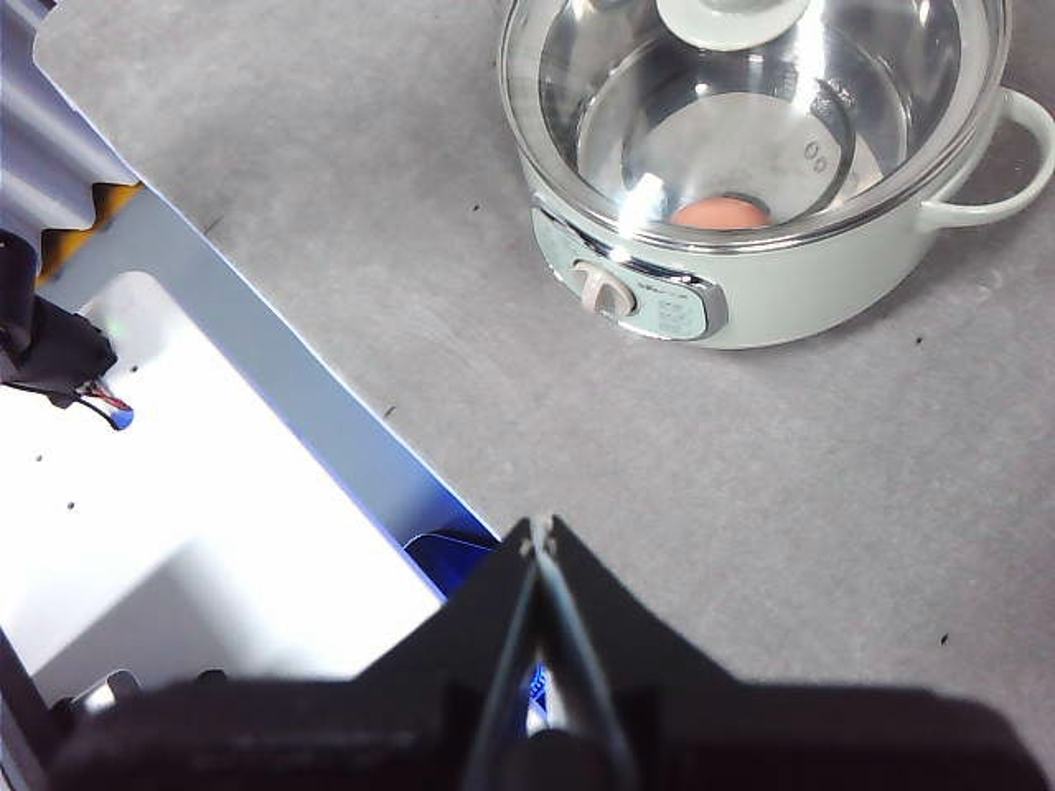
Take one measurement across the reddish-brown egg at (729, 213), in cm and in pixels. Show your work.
Actual size ≈ 5.3 cm
Opposite edges: (676, 213), (765, 213)
Apparent size = 765 − 676 = 89 px
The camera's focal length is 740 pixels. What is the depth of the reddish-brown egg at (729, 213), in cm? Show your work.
Distance from the camera = focal length × actual size / apparent size = 740 × 5.3 / 89 = 44.1 cm
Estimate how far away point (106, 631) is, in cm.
47.4
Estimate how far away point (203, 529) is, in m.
0.482
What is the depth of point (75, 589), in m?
0.488
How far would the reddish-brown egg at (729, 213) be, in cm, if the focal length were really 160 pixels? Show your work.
Distance from the camera = focal length × actual size / apparent size = 160 × 5.3 / 89 = 9.5 cm
